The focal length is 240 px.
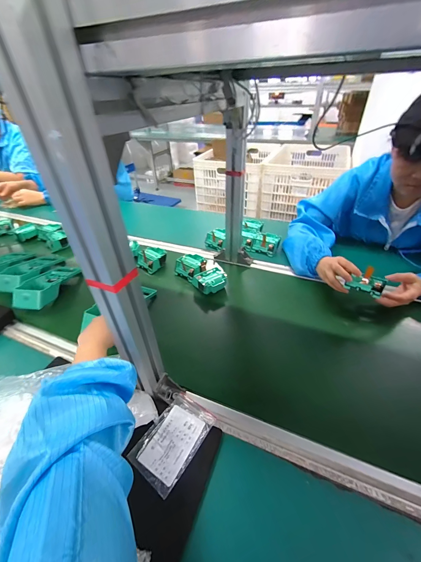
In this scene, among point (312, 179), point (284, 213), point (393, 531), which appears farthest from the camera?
point (284, 213)

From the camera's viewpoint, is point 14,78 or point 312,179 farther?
point 312,179

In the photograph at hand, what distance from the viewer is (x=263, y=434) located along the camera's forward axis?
14.84 inches

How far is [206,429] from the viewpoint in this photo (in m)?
0.371

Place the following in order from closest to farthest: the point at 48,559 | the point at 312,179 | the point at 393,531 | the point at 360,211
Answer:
the point at 48,559 < the point at 393,531 < the point at 360,211 < the point at 312,179

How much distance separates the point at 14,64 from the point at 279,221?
57.51 inches

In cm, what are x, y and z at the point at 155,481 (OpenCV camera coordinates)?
(-7.4, 26.9, 32.4)

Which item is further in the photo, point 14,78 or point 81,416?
point 81,416

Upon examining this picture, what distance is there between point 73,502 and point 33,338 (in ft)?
1.549

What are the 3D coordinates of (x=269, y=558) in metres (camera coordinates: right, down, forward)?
(0.068, 0.321, 0.279)

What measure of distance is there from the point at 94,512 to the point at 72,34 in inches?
13.25

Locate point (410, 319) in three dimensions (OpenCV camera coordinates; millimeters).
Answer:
(437, 83, 527)

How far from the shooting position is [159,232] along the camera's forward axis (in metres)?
1.441

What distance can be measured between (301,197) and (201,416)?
1315 mm

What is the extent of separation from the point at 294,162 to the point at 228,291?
1.613m

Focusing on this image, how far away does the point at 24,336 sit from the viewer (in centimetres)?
54.3

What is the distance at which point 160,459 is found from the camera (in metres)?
0.344

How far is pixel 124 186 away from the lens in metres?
1.360

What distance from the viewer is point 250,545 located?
287 mm

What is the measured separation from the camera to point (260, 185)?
147.5cm

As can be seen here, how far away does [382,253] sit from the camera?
2.442 ft

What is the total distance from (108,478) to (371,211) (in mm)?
826

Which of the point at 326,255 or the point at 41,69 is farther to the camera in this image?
the point at 326,255
